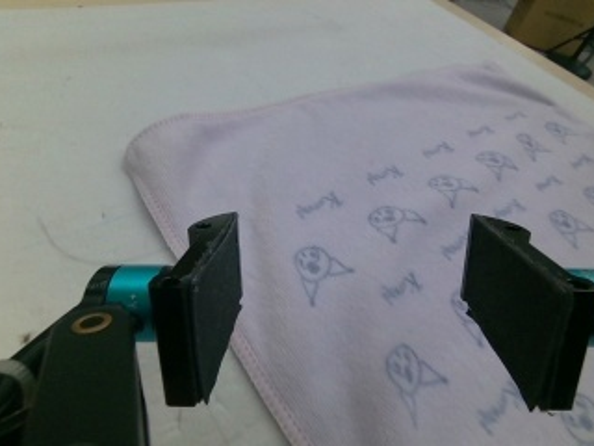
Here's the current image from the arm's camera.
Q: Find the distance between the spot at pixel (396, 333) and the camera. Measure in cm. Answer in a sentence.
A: Along the camera's viewing axis, the spot at pixel (396, 333) is 16.8 centimeters out.
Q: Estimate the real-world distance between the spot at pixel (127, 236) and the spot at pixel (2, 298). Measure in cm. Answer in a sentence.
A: The straight-line distance between the spot at pixel (127, 236) and the spot at pixel (2, 298) is 4.8 centimeters.
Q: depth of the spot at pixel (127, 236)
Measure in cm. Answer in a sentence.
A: The spot at pixel (127, 236) appears at a camera distance of 17.5 centimeters.
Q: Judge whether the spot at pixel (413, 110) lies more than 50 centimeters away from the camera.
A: Nope.
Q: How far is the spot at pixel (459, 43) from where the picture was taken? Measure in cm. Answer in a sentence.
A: The spot at pixel (459, 43) is at a depth of 41.2 centimeters.
